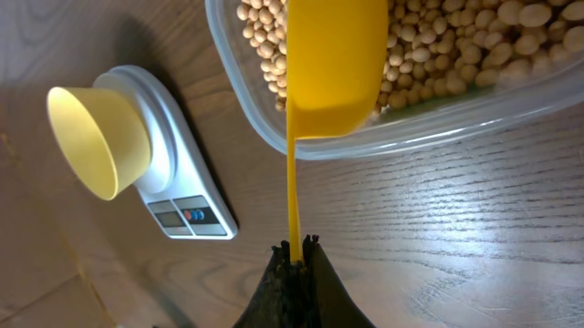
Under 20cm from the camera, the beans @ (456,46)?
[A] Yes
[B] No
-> A
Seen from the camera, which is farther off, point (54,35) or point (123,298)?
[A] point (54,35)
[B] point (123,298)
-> B
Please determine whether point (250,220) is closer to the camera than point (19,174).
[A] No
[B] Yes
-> B
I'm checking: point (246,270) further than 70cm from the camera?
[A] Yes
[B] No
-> B
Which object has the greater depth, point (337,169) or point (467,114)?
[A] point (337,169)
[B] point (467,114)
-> A
